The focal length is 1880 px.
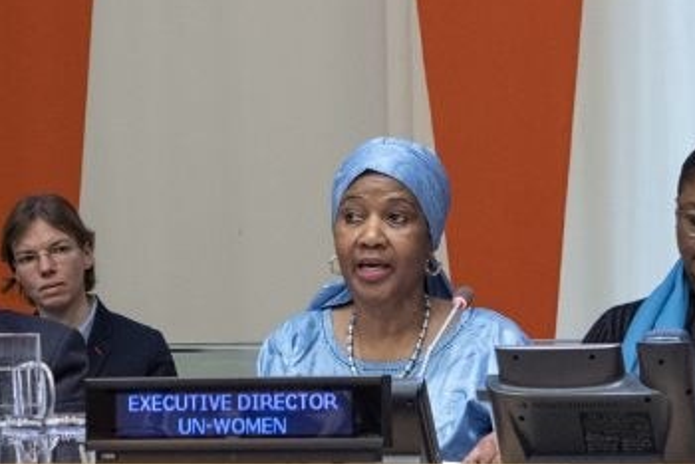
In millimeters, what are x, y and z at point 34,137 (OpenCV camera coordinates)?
(-714, -216, 4376)

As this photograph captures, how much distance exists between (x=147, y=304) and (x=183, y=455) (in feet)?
7.74

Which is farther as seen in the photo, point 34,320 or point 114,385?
point 34,320

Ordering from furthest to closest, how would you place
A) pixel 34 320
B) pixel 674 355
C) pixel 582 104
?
1. pixel 582 104
2. pixel 34 320
3. pixel 674 355

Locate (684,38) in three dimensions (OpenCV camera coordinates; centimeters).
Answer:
(71, -41, 392)

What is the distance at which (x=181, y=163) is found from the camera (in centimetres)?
430

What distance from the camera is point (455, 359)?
2.81 metres

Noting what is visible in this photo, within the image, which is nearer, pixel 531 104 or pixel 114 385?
pixel 114 385

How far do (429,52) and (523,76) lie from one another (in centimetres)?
21

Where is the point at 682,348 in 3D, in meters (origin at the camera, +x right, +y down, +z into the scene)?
(0.33, 0.11, 1.84)

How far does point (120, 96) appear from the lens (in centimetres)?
433

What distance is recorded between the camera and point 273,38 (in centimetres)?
425

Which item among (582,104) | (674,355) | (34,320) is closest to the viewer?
(674,355)

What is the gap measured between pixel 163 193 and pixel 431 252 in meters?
1.53

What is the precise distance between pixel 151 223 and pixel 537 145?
917 millimetres

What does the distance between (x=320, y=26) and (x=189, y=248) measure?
1.91 feet

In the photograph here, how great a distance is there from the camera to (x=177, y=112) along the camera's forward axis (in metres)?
4.30

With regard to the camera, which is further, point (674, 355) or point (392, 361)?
point (392, 361)

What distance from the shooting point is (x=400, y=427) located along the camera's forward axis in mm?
2033

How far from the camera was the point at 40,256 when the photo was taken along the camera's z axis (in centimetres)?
375

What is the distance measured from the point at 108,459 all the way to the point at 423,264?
96cm

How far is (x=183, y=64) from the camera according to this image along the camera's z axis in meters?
4.30

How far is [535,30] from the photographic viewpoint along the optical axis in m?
4.00
